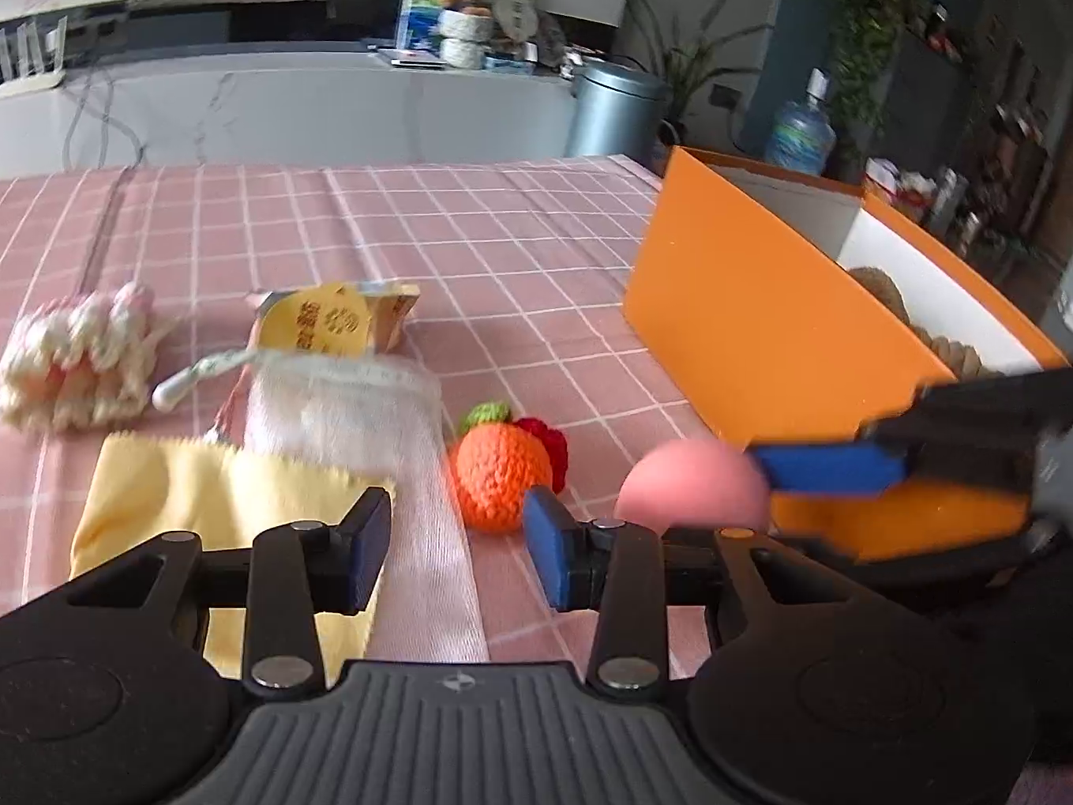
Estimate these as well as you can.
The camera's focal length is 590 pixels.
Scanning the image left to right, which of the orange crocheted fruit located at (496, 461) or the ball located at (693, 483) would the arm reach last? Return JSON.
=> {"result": "the ball"}
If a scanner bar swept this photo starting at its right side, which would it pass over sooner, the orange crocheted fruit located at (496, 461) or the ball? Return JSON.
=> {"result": "the ball"}
